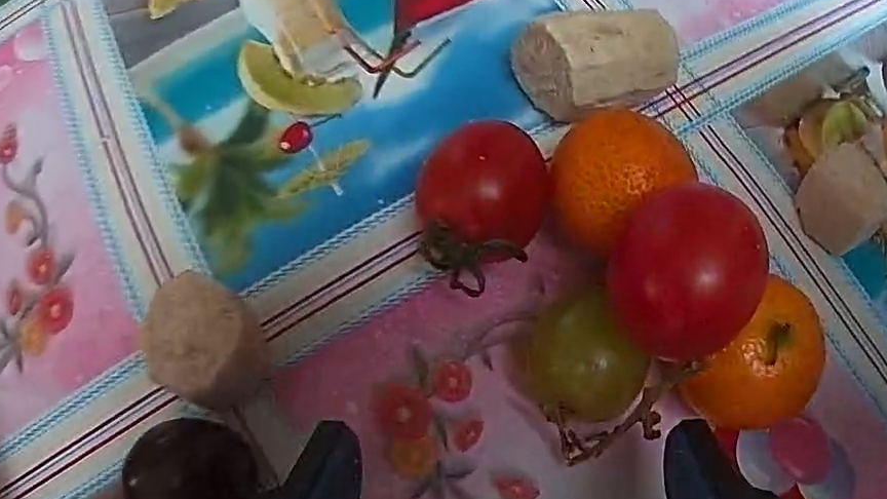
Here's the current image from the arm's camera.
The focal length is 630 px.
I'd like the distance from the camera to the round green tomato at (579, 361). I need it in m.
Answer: 0.124 m, roughly.
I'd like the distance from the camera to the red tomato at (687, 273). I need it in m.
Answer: 0.103 m, roughly.
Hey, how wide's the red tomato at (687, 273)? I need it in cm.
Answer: Around 2.7 cm across.
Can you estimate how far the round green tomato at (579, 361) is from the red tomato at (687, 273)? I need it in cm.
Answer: The distance is about 3.2 cm.
